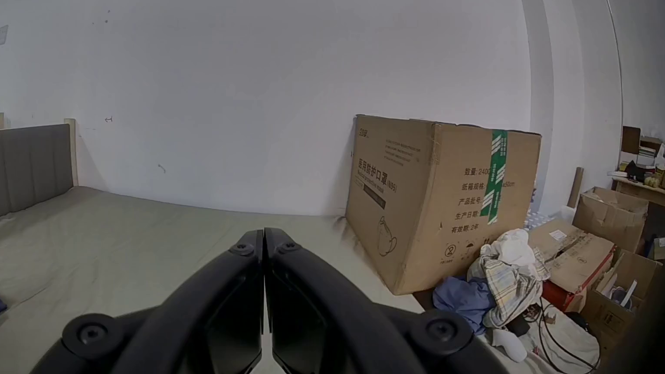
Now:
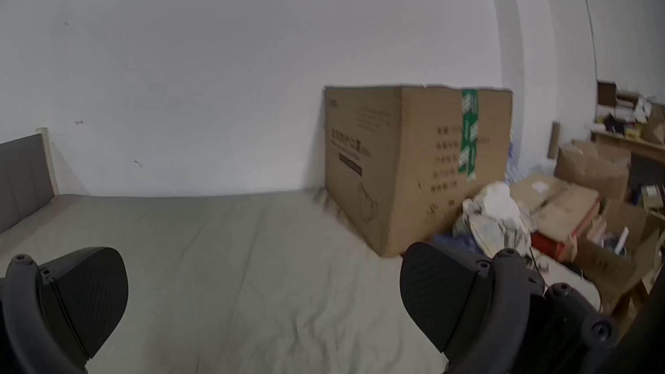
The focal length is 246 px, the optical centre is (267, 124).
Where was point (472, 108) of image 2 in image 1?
[501, 150]
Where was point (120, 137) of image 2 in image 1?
[147, 140]
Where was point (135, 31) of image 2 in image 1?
[175, 39]
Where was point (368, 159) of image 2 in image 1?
[393, 193]
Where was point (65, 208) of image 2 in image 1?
[83, 200]
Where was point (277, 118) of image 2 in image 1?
[306, 142]
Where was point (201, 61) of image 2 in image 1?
[237, 77]
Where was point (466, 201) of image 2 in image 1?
[484, 245]
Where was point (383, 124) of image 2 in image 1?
[412, 160]
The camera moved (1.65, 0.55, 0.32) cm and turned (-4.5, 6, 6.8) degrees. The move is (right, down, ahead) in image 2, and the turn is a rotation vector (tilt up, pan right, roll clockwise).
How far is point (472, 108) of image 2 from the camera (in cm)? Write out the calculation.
In image 1: (501, 150)
Lens distortion: too large to triangulate
Depth by eye ~ 55.6 cm
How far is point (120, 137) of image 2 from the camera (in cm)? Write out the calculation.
In image 1: (147, 140)
Lens distortion: too large to triangulate
Depth by eye ~ 107.8 cm
